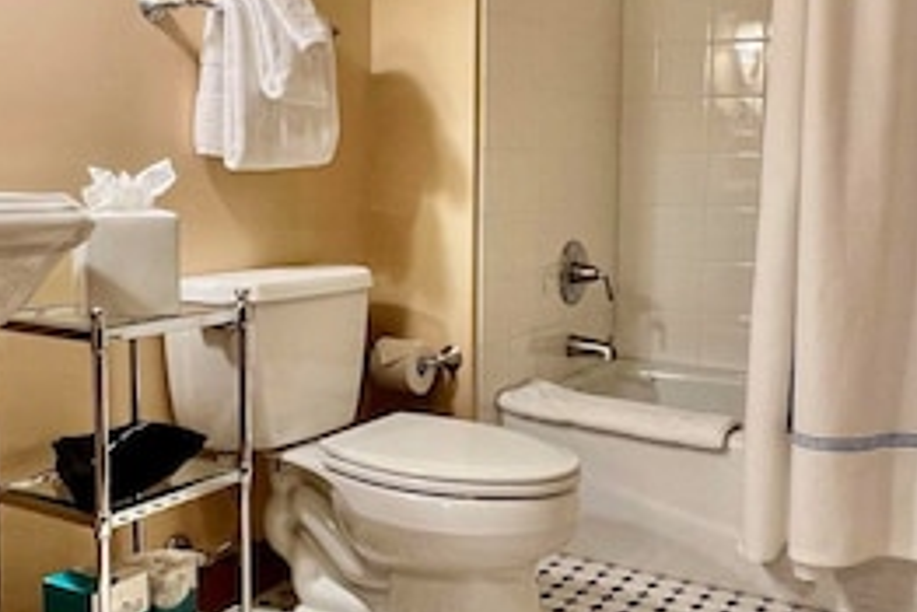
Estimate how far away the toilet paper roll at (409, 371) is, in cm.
213.3
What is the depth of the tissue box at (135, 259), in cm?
144.6
